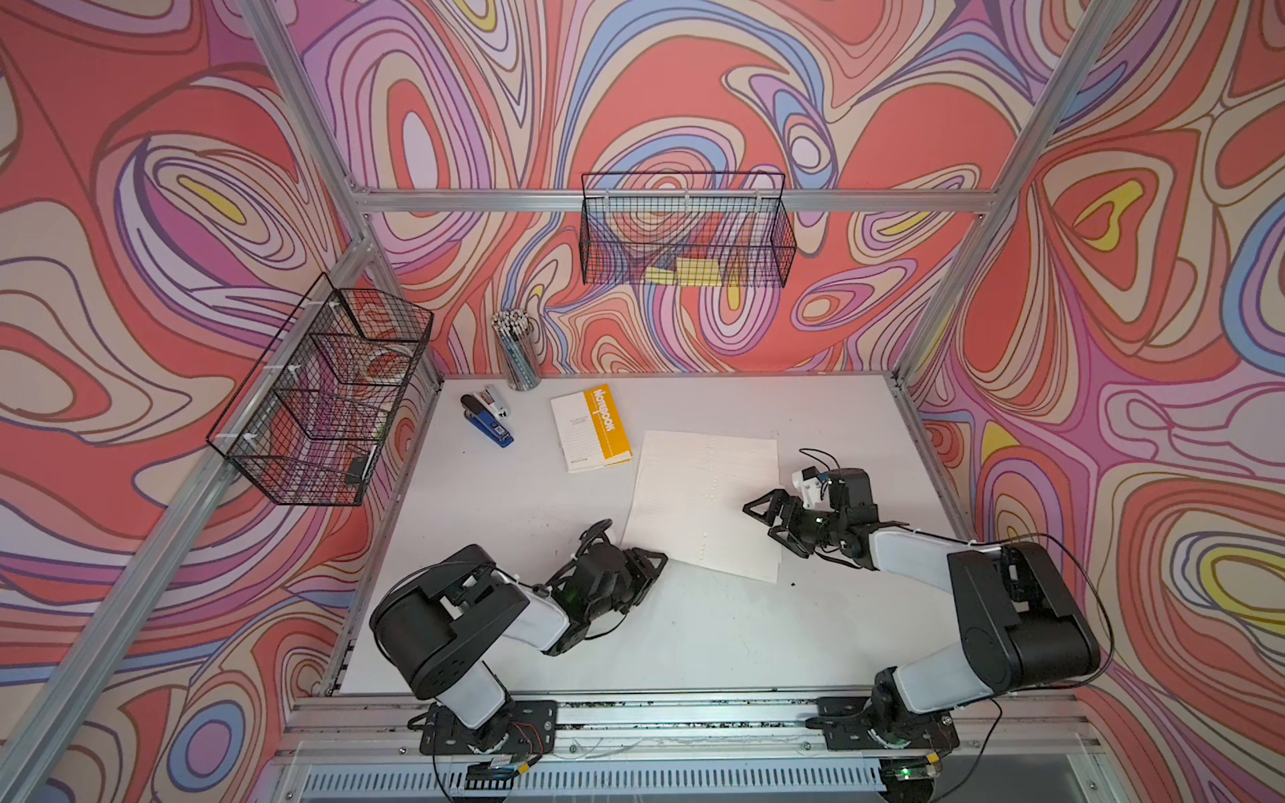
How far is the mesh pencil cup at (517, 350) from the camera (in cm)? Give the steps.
Physical span ~ 20.0 cm
Endpoints: (509, 308), (525, 391)
Apparent span = sqrt((525 - 509)**2 + (391 - 308)**2) = 85 px
Focal length ~ 490 px
Distance from the camera = focal length * physical span / apparent span = 490 * 20.0 / 85 = 115.3 cm
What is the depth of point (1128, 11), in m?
0.68
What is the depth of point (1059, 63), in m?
0.76
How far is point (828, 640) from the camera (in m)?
0.83
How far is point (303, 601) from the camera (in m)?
0.80
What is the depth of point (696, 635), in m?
0.84
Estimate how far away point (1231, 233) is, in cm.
56.1
